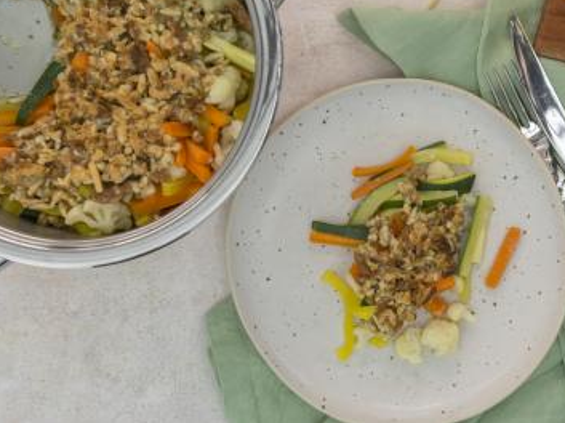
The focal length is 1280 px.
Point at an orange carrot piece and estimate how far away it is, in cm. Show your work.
Location: (162, 201)
Edge pixels: (132, 210), (200, 186)
Apparent size = sqrt((200 - 132)^2 + (210 - 186)^2) = 72 px
Physical size: about 4.3 cm
Distance from the camera = focal length * physical size / apparent size = 1280 * 4.3 / 72 = 76.4 cm
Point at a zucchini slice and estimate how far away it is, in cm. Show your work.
Location: (474, 242)
Edge pixels: (461, 300), (487, 196)
Apparent size = sqrt((487 - 461)^2 + (300 - 196)^2) = 107 px
Physical size: about 6.7 cm
Distance from the camera = focal length * physical size / apparent size = 1280 * 6.7 / 107 = 80.1 cm
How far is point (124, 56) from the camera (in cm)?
75.0
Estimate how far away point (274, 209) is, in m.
0.811
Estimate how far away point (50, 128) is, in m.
0.750
